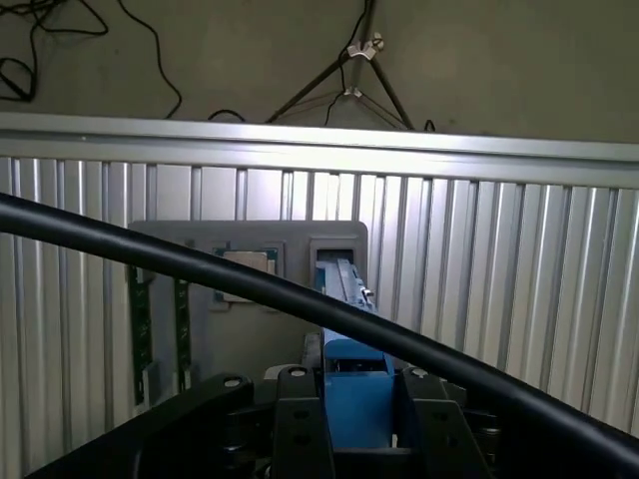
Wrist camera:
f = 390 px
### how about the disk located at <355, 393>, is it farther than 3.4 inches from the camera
Yes.

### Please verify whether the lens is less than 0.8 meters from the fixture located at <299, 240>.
Yes.

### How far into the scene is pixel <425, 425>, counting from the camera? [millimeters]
83 millimeters.

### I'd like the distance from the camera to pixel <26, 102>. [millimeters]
It's roughly 1159 millimeters from the lens.

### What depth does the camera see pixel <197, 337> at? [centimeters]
Close to 34.8 centimeters.

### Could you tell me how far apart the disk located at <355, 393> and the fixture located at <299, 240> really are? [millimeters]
Just about 228 millimeters.

